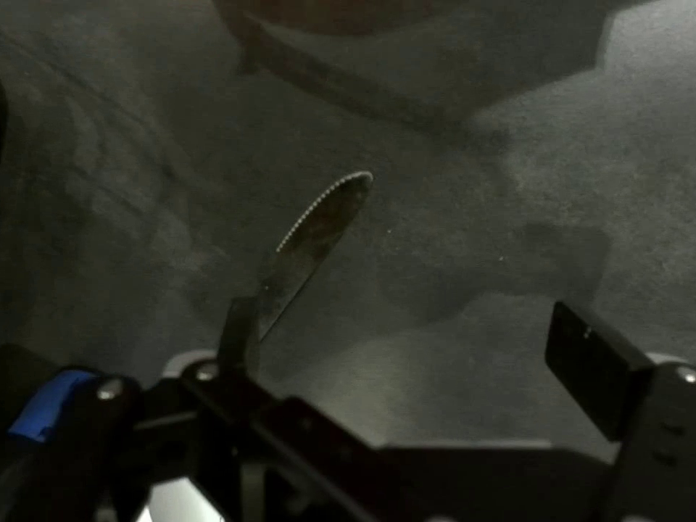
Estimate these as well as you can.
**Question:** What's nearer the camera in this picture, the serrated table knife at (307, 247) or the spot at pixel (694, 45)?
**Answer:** spot at pixel (694, 45)

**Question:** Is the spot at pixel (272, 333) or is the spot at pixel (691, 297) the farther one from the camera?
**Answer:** spot at pixel (272, 333)

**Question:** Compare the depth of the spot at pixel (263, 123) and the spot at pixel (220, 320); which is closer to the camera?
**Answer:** spot at pixel (263, 123)

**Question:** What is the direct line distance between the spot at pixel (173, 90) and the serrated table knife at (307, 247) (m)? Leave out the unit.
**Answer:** 0.080

